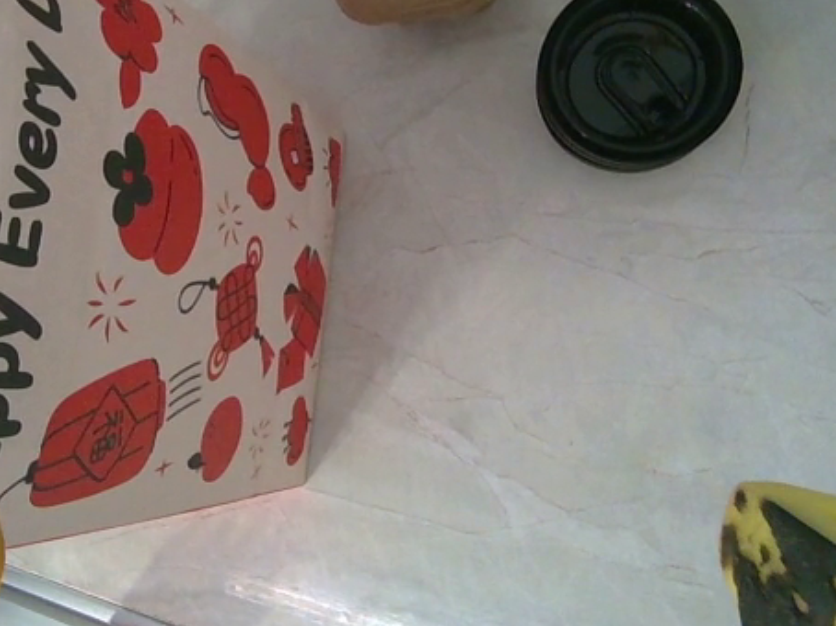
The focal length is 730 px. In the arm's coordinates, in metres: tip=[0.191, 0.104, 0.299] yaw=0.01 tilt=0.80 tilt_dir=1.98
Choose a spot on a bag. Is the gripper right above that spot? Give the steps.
Bag: at (118, 229)
Spot straight below the gripper: (576, 462)
Offset right in the picture ≈ -0.117 m
Offset up in the picture ≈ 0.077 m
Picture right, in the arm's axes = (cos(yaw), sin(yaw)) = (cos(0.01), sin(0.01)) = (1.000, 0.010)
Picture up, in the arm's axes = (-sin(yaw), cos(yaw)) = (-0.010, 1.000)
Move = offset right × picture right + offset up × picture up = -0.117 × (1.000, 0.010) + 0.077 × (-0.010, 1.000) = (-0.118, 0.076) m
Goal = tip + move = (0.191, 0.104) + (-0.118, 0.076) = (0.073, 0.180) m
Distance to move = √((-0.118)² + 0.076²) = 0.140 m
Lined up (within 0.02 m)? 0.140 ≥ 0.02, so no
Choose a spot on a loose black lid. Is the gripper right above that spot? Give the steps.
Loose black lid: at (638, 72)
Spot straight below the gripper: (576, 462)
Offset right in the picture ≈ 0.047 m
Offset up in the picture ≈ 0.184 m
Picture right, in the arm's axes = (cos(yaw), sin(yaw)) = (cos(0.01), sin(0.01)) = (1.000, 0.010)
Picture up, in the arm's axes = (-sin(yaw), cos(yaw)) = (-0.010, 1.000)
Move = offset right × picture right + offset up × picture up = 0.047 × (1.000, 0.010) + 0.184 × (-0.010, 1.000) = (0.045, 0.184) m
Goal = tip + move = (0.191, 0.104) + (0.045, 0.184) = (0.236, 0.288) m
Distance to move = √(0.045² + 0.184²) = 0.189 m
Lined up (within 0.02 m)? 0.189 ≥ 0.02, so no
